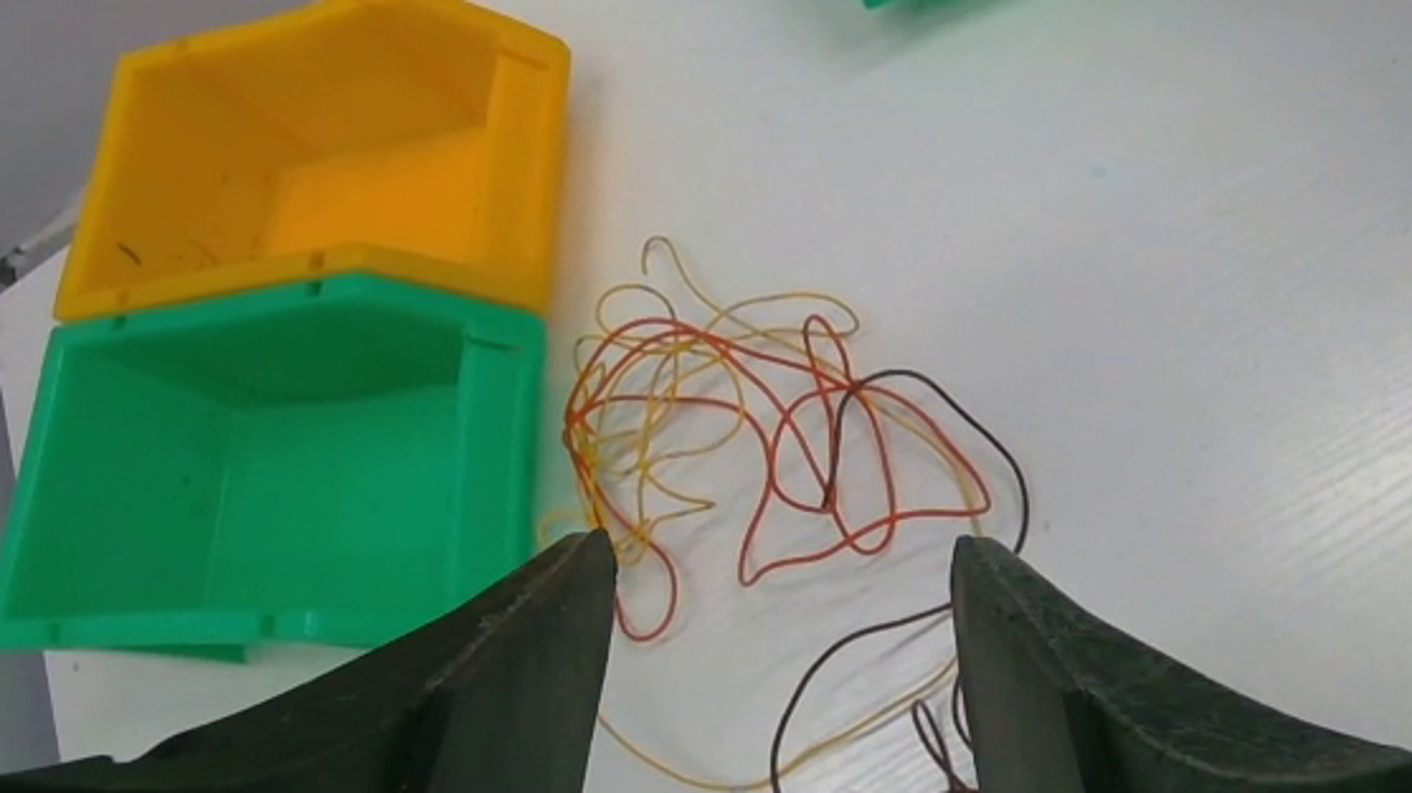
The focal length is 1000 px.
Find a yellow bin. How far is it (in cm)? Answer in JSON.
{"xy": [373, 127], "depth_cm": 43.2}
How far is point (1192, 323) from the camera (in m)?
0.317
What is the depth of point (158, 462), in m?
0.391
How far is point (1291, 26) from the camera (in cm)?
33.5
